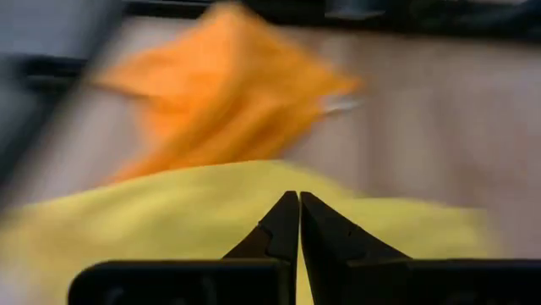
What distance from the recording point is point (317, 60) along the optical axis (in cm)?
33.7

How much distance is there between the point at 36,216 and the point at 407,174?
0.311 meters

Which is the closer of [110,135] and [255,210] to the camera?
[255,210]

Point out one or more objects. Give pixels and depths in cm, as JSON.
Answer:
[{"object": "yellow towel", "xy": [169, 229], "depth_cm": 20.9}]

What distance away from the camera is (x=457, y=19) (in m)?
0.350

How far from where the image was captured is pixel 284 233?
0.070 meters

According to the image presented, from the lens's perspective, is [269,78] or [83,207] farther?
[269,78]

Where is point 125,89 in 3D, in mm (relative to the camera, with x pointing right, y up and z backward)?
(-160, 70, -294)

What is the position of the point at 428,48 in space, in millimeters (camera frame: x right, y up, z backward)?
(200, 136, -350)

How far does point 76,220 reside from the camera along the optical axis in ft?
0.665

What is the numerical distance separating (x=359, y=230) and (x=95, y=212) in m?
0.210

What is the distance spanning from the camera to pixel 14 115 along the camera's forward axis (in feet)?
0.876

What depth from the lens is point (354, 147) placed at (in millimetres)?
272

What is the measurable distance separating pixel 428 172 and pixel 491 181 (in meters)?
0.058

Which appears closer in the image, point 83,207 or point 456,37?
point 83,207

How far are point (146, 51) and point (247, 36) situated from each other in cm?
12.1

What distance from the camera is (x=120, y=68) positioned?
0.309 m

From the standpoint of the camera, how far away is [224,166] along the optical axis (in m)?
0.235
